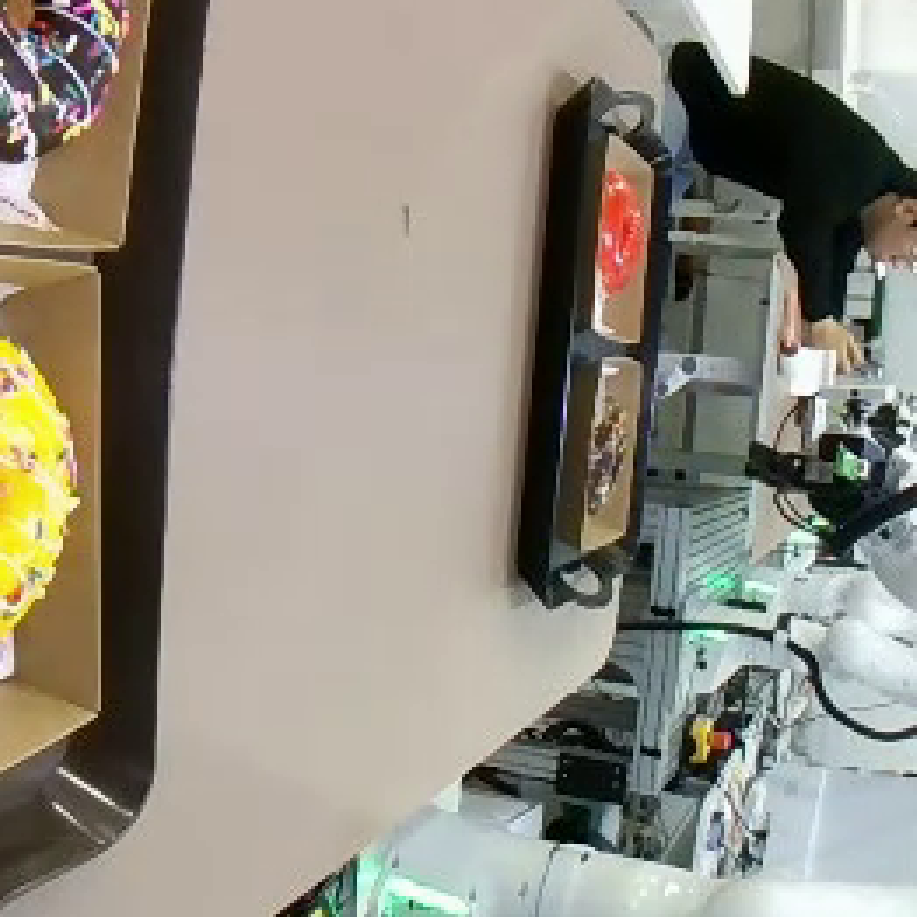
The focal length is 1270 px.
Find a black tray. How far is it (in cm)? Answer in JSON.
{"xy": [558, 568], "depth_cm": 92.5}
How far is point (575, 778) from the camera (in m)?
2.836
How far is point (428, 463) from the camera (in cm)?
73.0
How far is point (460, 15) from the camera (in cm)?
68.3
